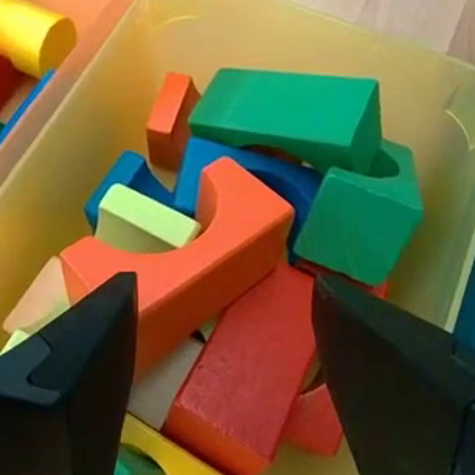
Would the yellow square tray @ x=474, y=121 have to shift to the right or to the left to be centred horizontally in the shot? Answer: Left.
When the yellow square tray @ x=474, y=121 is moved to the red flat block @ x=249, y=370, does it go right or left in the photo? Answer: Left.
Would a person carrying the green wedge-like block @ x=287, y=114 over to the yellow square tray @ x=474, y=121 have to move it toward the right or the left side of the photo? Answer: Right.
In the frame, which way do you look from the green wedge-like block @ x=287, y=114 to find the orange arch-shaped wooden block @ x=187, y=261: down or up? Answer: Down.
In this photo, with respect to the green wedge-like block @ x=287, y=114, does the orange arch-shaped wooden block @ x=187, y=261 appear left or right? Answer: Left.
